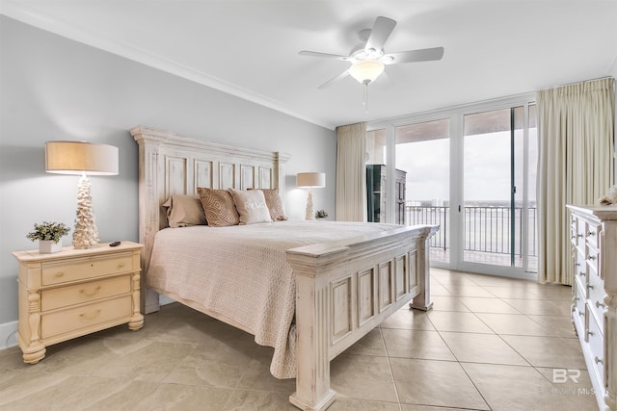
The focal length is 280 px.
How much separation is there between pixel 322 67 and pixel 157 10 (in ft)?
5.16

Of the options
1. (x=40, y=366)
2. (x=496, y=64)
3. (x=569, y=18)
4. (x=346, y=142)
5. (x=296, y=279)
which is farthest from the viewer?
(x=346, y=142)

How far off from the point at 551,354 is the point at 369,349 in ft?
4.00

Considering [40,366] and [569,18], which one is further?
[569,18]

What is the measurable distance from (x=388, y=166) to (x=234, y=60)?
315 centimetres

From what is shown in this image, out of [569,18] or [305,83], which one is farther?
[305,83]

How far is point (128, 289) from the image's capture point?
2.31 meters

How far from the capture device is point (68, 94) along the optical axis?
7.81 ft

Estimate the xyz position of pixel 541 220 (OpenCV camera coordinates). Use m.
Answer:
(2.99, 0.20, 3.65)

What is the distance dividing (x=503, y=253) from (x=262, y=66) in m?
4.39

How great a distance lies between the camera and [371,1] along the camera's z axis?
201cm

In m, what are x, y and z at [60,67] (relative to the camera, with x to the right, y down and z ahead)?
(-2.05, -1.14, 2.34)

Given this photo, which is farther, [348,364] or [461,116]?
[461,116]

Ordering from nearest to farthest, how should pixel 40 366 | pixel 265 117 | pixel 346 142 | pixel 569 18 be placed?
pixel 40 366 < pixel 569 18 < pixel 265 117 < pixel 346 142

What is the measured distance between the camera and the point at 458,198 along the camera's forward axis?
4.36m

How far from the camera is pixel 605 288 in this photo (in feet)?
4.06

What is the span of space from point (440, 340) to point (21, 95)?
370cm

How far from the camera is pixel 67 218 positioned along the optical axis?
2.37 meters

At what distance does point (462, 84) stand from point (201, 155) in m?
3.25

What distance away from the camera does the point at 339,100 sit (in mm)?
4094

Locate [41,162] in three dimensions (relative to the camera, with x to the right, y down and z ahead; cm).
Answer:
(-212, -34, 225)

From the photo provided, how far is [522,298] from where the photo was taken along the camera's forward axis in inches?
121

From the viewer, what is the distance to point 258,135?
404cm
